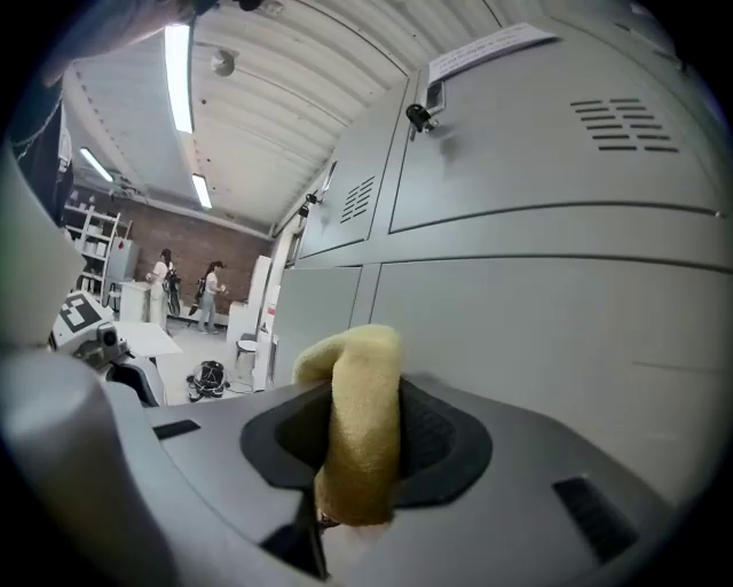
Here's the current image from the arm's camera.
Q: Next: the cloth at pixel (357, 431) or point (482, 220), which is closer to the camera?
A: The cloth at pixel (357, 431) is nearer.
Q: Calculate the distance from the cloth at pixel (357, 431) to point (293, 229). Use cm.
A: Roughly 421.4 cm.
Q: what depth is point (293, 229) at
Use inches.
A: Its depth is about 143.5 in.
